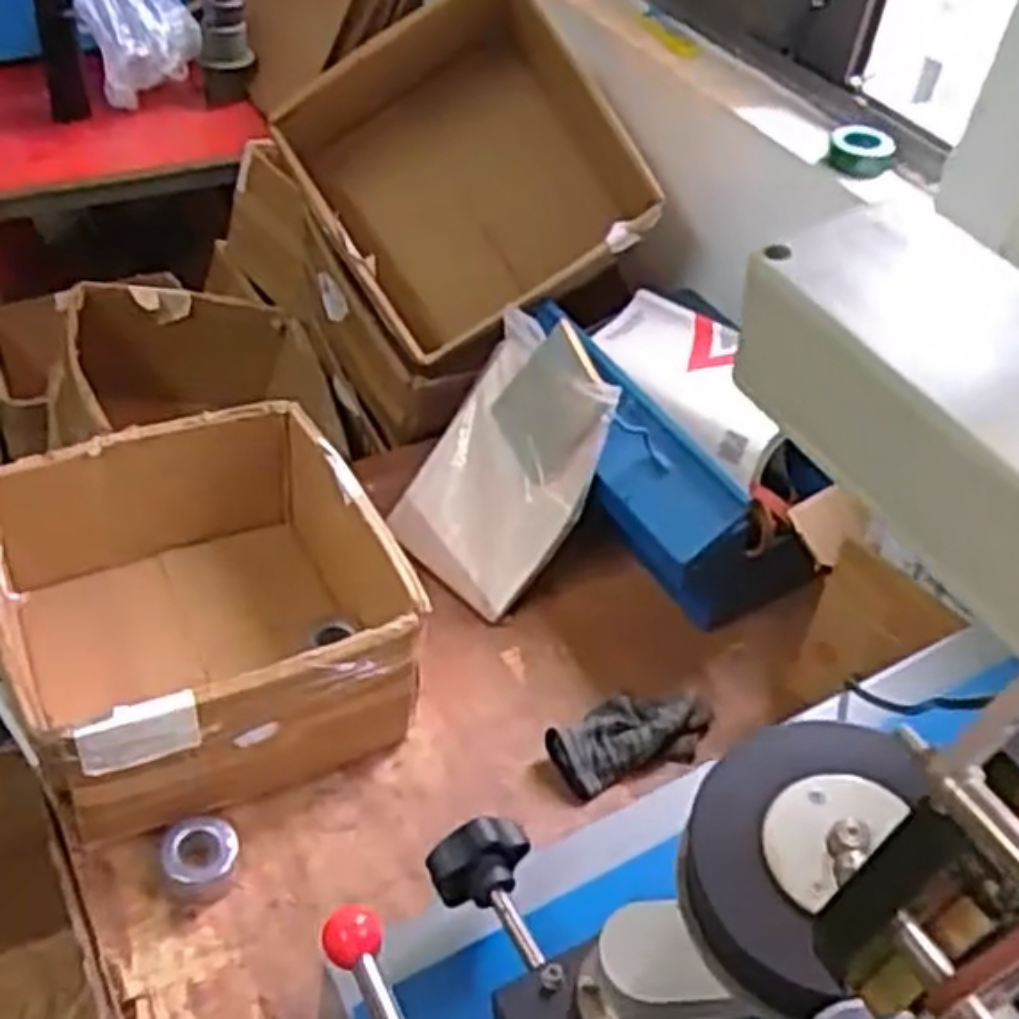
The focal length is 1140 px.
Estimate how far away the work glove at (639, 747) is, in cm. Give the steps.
Opposite edges: (555, 768), (710, 706)
Actual span: about 15.5 cm
Apparent span = sqrt((710 - 555)^2 + (768 - 706)^2) = 167 px
Distance = focal length * actual span / apparent span = 1140 * 15.5 / 167 = 105.8 cm
